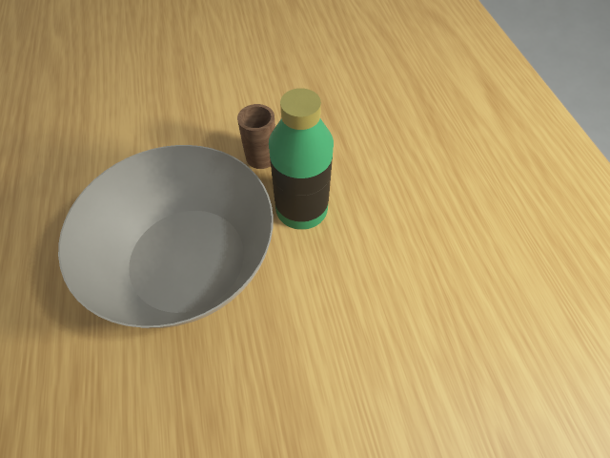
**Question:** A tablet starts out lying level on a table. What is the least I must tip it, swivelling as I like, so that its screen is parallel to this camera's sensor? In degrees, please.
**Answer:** 31 deg

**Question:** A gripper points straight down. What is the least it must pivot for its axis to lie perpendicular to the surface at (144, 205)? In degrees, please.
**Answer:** 59 deg

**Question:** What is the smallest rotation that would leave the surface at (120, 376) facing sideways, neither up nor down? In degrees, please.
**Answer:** 90 deg

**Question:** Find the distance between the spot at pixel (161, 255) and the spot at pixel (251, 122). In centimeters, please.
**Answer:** 16.3 centimetres

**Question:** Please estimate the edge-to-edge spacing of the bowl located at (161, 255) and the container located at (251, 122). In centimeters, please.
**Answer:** 4.1 centimetres

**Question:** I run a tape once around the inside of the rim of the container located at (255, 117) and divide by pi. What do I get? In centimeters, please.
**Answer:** 3.0 centimetres

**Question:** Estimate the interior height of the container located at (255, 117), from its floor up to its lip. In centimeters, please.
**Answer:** 5.5 centimetres

